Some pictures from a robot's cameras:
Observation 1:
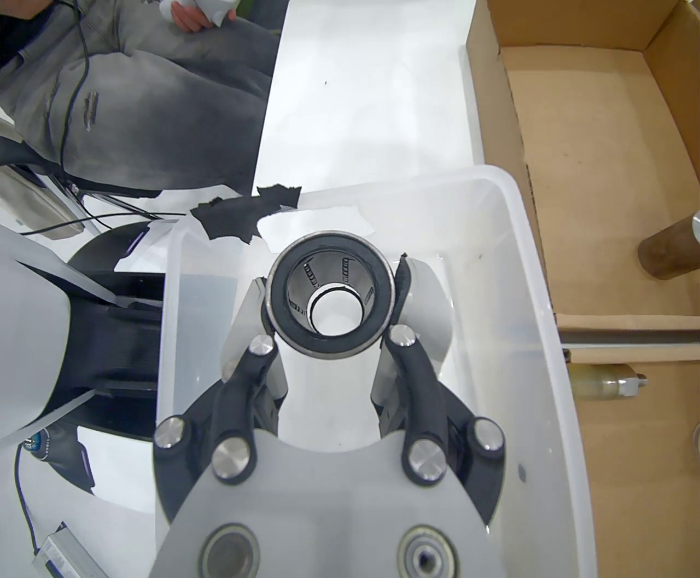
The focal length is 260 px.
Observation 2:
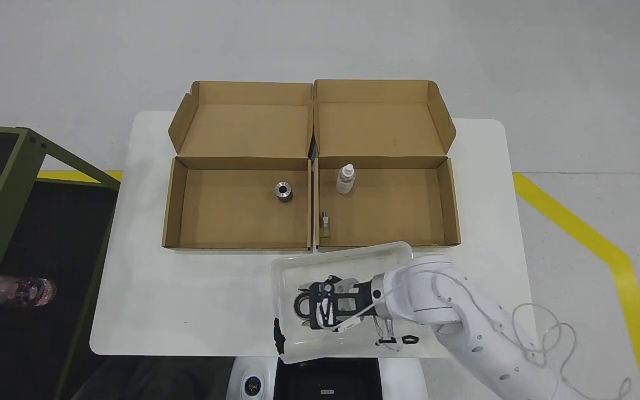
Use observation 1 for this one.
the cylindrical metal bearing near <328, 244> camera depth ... 10.8 cm
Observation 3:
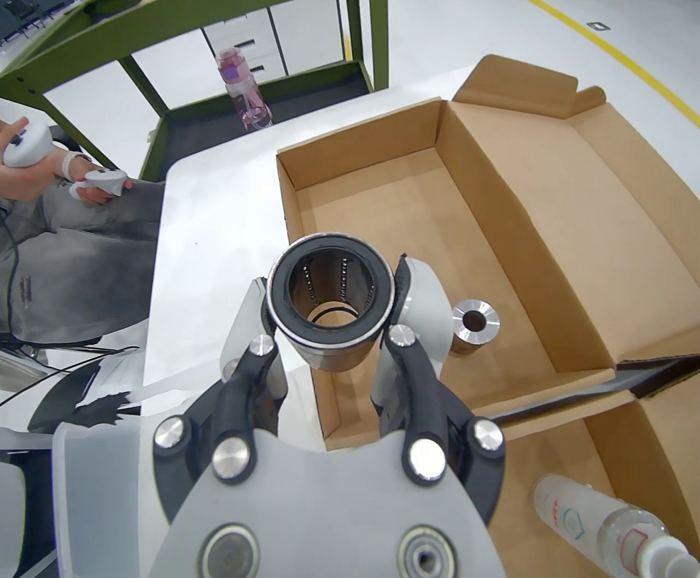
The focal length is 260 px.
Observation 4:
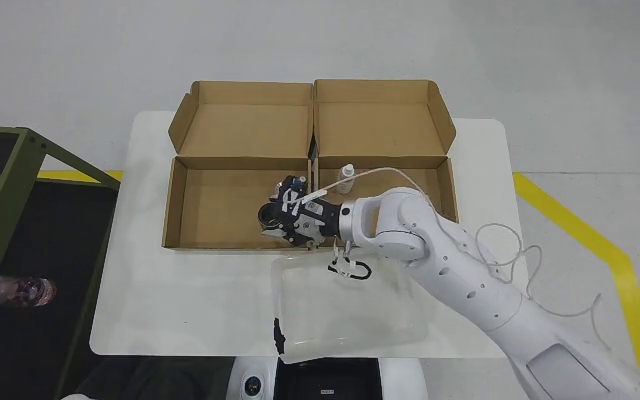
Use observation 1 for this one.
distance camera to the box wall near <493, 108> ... 21.1 cm
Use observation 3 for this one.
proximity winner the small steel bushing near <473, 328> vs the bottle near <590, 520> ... the bottle
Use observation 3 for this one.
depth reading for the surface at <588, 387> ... 16.2 cm
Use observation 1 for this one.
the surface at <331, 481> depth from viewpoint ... 5.4 cm
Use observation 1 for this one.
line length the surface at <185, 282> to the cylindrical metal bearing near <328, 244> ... 10.2 cm
